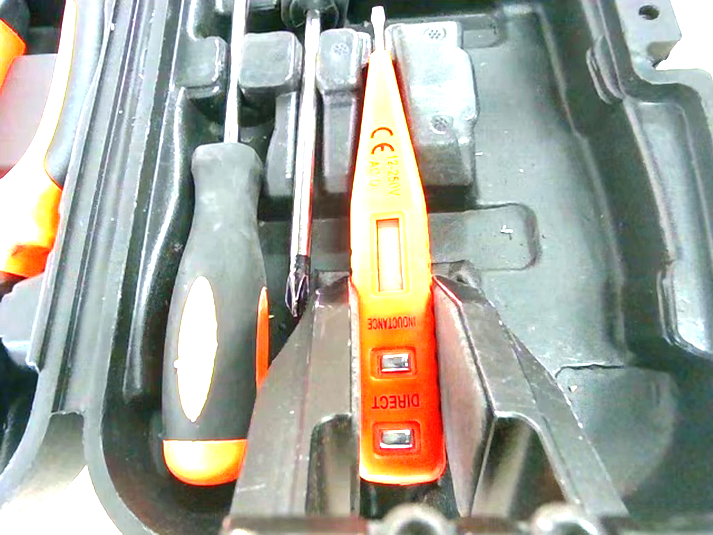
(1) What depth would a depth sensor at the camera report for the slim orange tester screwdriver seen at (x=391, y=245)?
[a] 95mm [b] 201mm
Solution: [a] 95mm
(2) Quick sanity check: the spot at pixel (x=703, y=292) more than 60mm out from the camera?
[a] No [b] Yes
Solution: [b] Yes
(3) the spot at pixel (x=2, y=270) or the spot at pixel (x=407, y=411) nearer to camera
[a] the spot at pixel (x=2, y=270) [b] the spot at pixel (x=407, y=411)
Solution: [b] the spot at pixel (x=407, y=411)
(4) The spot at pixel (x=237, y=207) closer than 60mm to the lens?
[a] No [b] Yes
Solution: [a] No
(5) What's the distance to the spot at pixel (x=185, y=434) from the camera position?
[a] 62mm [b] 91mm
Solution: [b] 91mm
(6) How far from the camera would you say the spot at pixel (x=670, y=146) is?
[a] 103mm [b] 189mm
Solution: [a] 103mm
